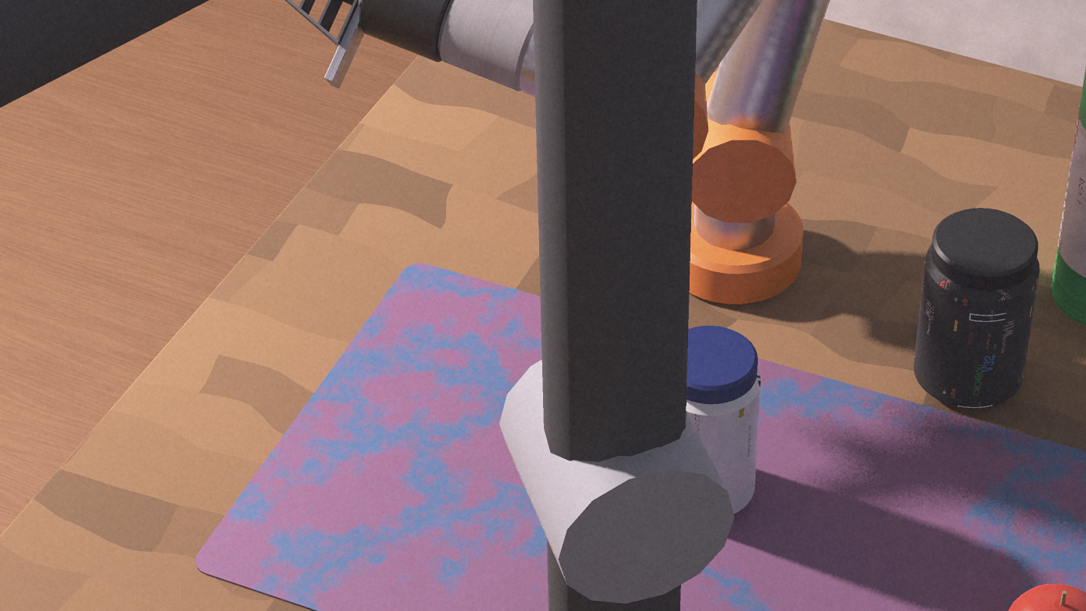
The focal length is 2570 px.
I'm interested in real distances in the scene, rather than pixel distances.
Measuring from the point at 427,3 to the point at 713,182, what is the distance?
0.811ft

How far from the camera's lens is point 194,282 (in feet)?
8.997

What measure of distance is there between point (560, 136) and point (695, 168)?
0.508m

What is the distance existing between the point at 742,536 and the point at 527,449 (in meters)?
0.285

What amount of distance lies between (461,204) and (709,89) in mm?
219

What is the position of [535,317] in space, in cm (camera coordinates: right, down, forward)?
(-0.5, 0.8, 171.9)

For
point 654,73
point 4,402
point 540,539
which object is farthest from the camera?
point 4,402

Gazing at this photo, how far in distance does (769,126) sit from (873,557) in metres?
0.289

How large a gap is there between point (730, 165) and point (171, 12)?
2.230 ft

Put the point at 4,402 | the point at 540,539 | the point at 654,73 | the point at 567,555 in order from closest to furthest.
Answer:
the point at 654,73 < the point at 567,555 < the point at 540,539 < the point at 4,402

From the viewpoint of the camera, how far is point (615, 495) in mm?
1271

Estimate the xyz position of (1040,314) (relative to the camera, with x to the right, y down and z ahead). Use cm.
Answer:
(33.3, 0.6, 171.6)

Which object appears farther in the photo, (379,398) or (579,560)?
(379,398)

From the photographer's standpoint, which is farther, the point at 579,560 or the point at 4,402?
the point at 4,402

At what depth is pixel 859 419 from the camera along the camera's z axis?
5.388 ft

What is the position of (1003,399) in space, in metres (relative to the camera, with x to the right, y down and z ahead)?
(0.295, 0.060, 1.643)

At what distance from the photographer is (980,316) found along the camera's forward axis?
1.589 m

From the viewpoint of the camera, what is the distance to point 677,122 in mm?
1154

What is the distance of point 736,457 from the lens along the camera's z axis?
5.055 ft

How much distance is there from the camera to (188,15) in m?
3.105

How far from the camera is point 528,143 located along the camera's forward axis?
73.25 inches

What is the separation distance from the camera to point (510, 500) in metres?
1.594

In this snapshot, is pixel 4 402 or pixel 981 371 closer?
pixel 981 371
